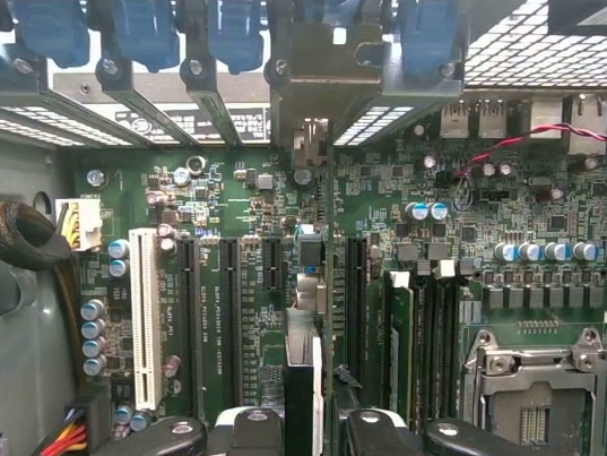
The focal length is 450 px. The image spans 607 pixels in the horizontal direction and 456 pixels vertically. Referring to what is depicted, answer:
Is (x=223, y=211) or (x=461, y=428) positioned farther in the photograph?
(x=223, y=211)

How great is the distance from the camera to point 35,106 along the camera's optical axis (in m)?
0.118

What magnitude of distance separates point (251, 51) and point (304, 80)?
0.60 inches

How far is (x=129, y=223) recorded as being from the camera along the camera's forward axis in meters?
0.213

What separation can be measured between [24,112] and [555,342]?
253 mm

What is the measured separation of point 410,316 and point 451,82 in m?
0.115

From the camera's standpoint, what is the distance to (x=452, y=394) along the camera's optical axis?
0.226 m

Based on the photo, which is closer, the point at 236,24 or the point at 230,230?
the point at 236,24

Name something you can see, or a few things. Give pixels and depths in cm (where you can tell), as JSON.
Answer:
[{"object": "gpu", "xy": [300, 401]}, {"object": "processor socket", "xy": [535, 390], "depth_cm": 23.0}]

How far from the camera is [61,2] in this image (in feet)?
0.294

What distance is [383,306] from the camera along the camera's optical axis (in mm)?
223

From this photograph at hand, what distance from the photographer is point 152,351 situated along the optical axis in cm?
20.6

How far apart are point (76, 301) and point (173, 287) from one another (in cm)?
4.7

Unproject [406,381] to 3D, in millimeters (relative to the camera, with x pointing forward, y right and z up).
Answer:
(209, 48, -73)

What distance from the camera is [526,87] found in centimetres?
18.8

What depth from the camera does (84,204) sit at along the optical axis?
0.194 metres

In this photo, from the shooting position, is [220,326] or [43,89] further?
[220,326]

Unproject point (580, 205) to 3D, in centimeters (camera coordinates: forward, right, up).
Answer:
(22.9, 14.0, 1.1)
